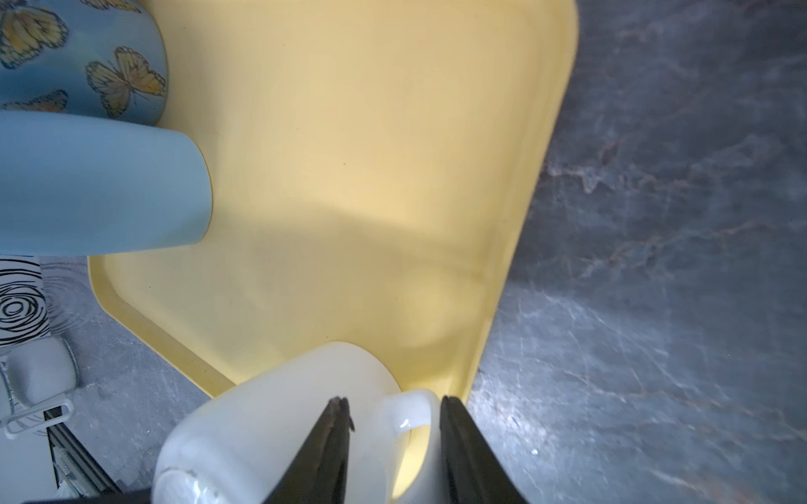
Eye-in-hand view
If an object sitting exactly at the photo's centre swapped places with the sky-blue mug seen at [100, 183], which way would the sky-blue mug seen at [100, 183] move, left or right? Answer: right
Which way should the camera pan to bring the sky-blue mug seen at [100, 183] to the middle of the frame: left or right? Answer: left
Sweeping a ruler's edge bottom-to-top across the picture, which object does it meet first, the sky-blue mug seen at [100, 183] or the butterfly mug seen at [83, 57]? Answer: the sky-blue mug
